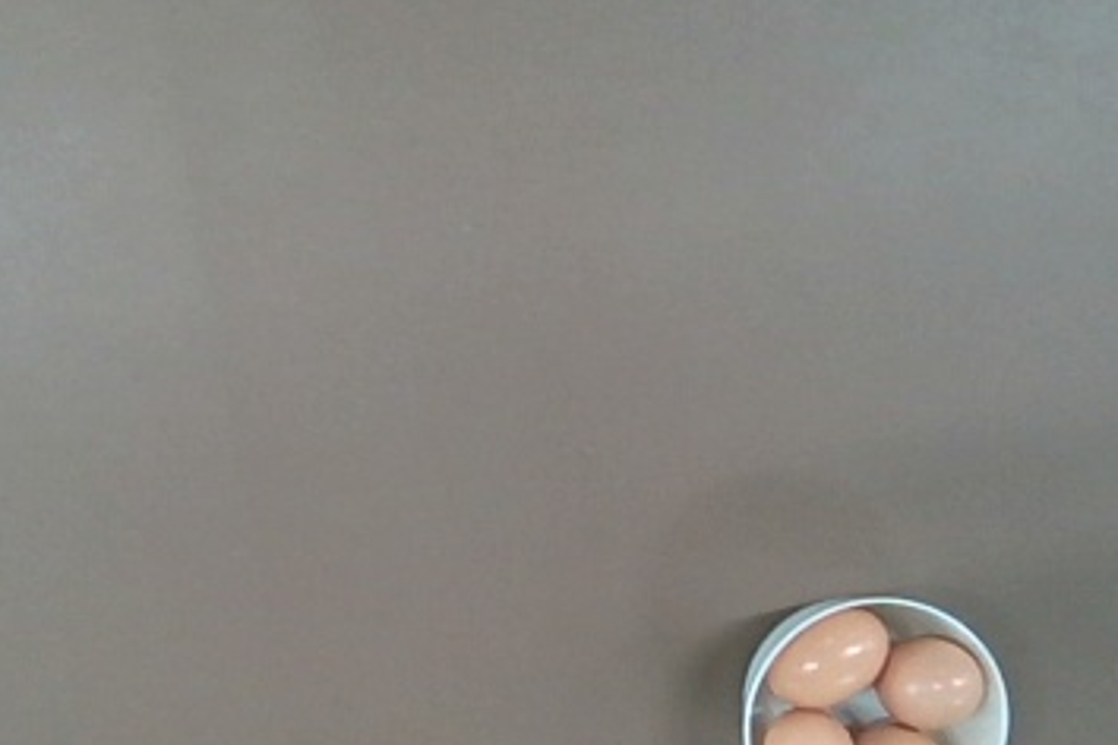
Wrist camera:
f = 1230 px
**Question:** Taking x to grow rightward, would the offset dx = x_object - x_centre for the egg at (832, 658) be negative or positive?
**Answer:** positive

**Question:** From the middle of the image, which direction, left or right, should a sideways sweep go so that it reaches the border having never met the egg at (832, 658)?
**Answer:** left

